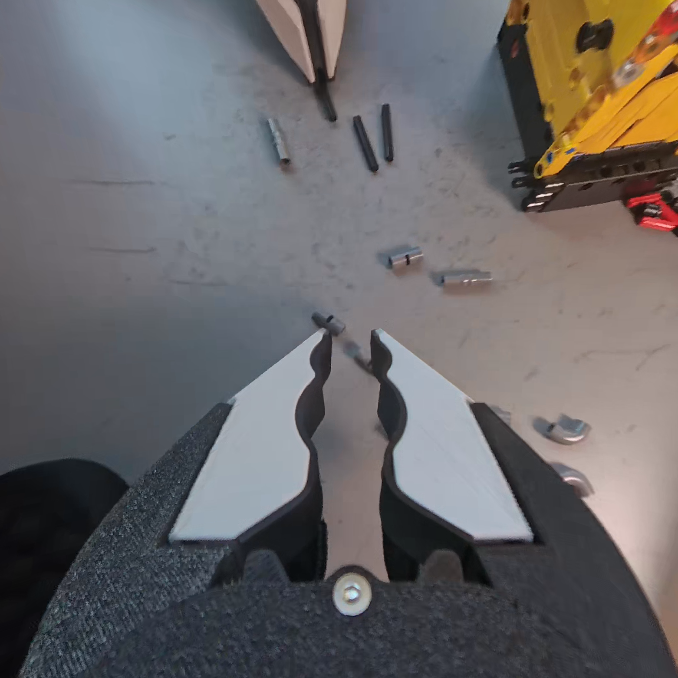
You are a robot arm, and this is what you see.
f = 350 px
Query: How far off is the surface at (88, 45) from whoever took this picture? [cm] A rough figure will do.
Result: The depth is 21 cm.
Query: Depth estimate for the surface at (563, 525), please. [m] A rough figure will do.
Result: Somewhere near 0.06 m.
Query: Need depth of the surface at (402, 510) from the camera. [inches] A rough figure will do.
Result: It's 3 in away.
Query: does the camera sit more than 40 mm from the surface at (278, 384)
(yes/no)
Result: yes
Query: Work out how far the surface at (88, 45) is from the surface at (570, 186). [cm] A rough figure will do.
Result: About 26 cm.
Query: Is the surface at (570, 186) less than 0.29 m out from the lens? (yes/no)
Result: yes
